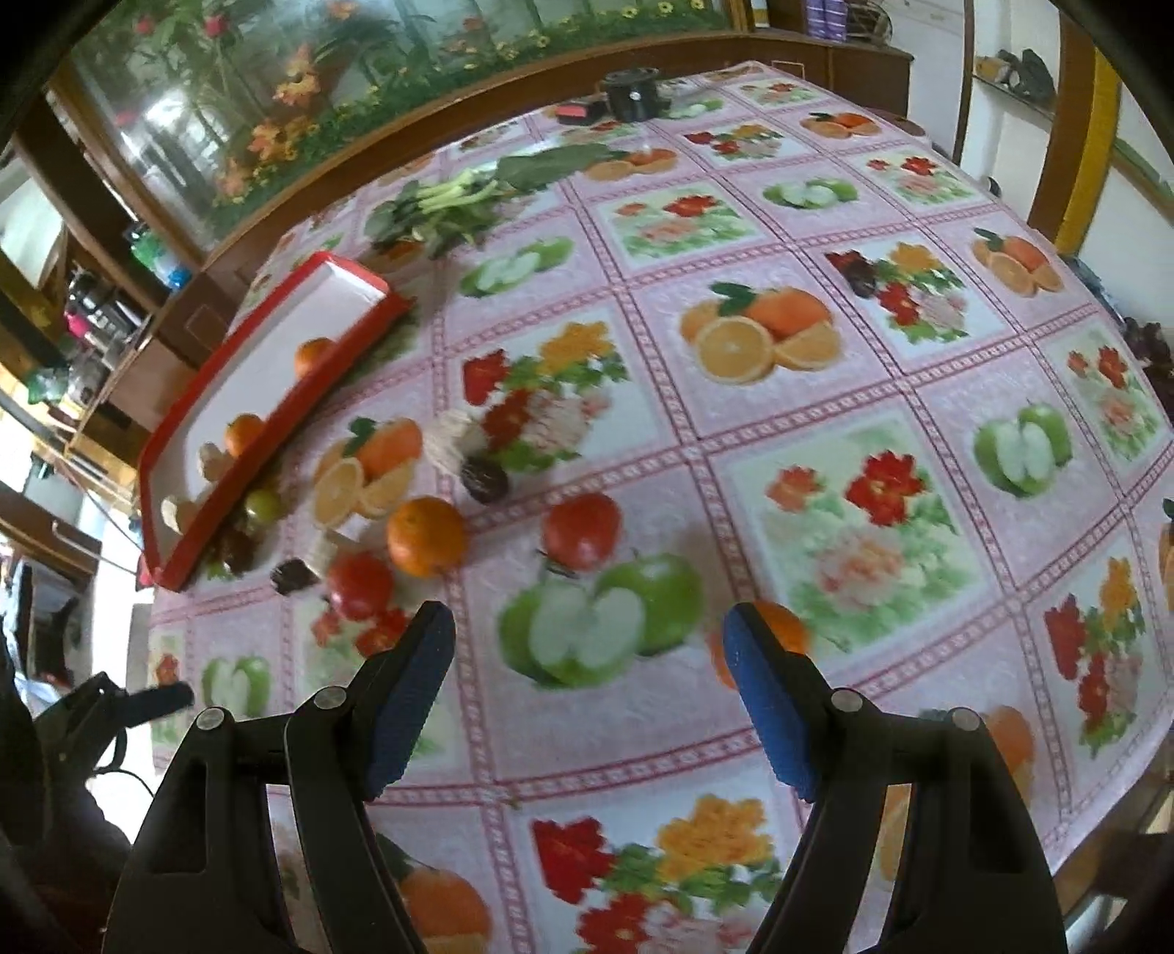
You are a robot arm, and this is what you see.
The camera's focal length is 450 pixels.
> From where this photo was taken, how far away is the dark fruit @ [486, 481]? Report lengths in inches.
7.9 inches
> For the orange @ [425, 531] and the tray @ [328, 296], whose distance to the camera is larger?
the tray
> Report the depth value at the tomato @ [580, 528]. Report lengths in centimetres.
17.1 centimetres
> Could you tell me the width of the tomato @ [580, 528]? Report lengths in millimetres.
30 millimetres
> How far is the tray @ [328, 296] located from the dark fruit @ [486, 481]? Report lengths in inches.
12.2 inches
